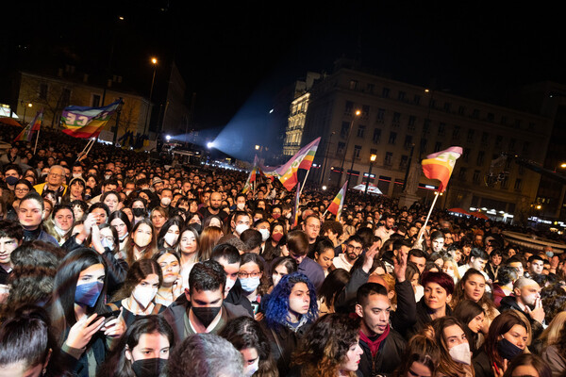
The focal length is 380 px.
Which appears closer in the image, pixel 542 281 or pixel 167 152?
pixel 542 281

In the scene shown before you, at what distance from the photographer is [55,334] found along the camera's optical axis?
2.43m

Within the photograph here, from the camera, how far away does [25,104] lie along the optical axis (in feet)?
172

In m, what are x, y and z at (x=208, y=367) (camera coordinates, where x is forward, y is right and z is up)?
(1.88, -0.36, -0.87)

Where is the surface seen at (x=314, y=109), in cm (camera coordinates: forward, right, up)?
(6612, 545, 1358)

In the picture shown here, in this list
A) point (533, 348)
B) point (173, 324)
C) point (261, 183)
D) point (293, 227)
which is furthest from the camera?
point (261, 183)

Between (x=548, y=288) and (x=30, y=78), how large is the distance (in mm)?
63314

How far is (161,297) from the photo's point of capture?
408 centimetres

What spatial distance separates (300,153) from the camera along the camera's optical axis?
12.0m

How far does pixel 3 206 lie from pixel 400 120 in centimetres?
5345

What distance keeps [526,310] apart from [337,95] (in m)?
50.0

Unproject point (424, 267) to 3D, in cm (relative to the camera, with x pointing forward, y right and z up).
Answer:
(595, 219, -122)

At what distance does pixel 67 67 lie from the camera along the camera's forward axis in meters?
56.2

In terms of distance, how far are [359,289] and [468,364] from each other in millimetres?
1116

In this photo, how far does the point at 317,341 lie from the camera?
283 centimetres

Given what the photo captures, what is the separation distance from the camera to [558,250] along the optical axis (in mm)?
16016

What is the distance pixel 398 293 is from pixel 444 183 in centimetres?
578

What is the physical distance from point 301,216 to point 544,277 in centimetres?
642

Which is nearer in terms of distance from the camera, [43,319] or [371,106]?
[43,319]

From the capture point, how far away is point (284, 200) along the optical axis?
18.0m

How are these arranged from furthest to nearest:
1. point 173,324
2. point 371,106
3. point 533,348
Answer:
point 371,106 > point 533,348 > point 173,324

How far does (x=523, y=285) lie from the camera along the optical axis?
512cm

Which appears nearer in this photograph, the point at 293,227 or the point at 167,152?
the point at 293,227
